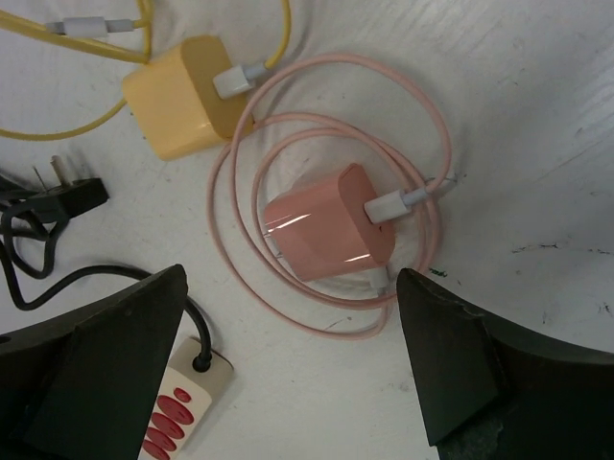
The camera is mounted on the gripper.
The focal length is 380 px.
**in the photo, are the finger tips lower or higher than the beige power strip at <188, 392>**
In the photo, the finger tips appear higher than the beige power strip at <188, 392>.

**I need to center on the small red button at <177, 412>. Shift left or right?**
My answer: left.

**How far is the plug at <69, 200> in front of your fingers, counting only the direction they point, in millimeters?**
Approx. 80 millimeters.

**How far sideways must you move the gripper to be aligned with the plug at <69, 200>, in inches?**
Roughly 5.6 inches to the left for the plug at <69, 200>.

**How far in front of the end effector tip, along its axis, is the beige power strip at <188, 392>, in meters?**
Approx. 0.006 meters.

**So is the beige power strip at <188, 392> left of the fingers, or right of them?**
Going by the photo, left.

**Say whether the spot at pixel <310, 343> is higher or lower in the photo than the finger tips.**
In the photo, the spot at pixel <310, 343> appears lower than the finger tips.

